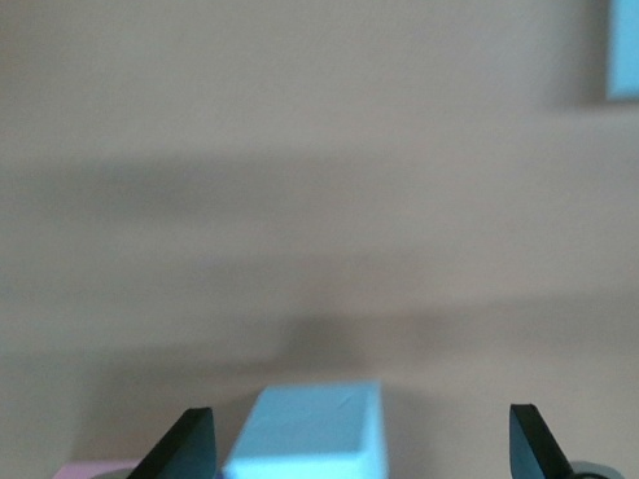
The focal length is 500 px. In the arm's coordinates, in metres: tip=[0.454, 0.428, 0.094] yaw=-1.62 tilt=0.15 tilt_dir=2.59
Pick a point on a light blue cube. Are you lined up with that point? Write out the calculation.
Light blue cube: at (309, 458)
Where the gripper would land: (386, 303)
Error right in the image ≈ -0.029 m
Error up in the image ≈ -0.046 m
Image right, in the arm's axes = (cos(yaw), sin(yaw)) = (cos(-1.62), sin(-1.62)) = (-0.049, -0.999)
Image up, in the arm's axes = (-sin(yaw), cos(yaw)) = (0.999, -0.049)
Move = error right × image right + error up × image up = -0.029 × (-0.049, -0.999) + (-0.046) × (0.999, -0.049) = (-0.045, 0.031) m
Target = tip + move = (0.454, 0.428) + (-0.045, 0.031) = (0.409, 0.459) m
Length of the move = √((-0.045)² + 0.031²) = 0.055 m
Lined up (within 0.02 m)? 0.055 ≥ 0.02, so no
